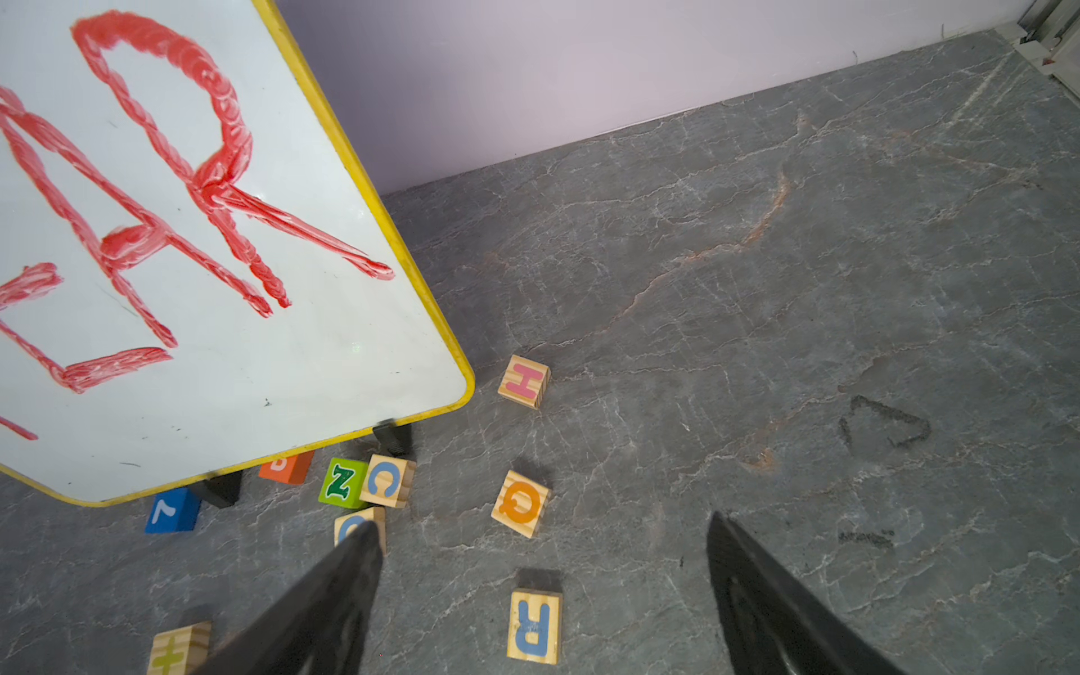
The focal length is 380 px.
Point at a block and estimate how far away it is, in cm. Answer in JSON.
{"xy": [534, 608], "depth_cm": 22.1}
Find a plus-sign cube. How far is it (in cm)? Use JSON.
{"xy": [181, 648], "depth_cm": 25.0}
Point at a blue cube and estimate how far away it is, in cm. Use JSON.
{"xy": [174, 514], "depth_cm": 28.8}
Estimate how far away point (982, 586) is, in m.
0.20
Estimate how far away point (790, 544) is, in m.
0.22
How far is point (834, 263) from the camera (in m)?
0.28
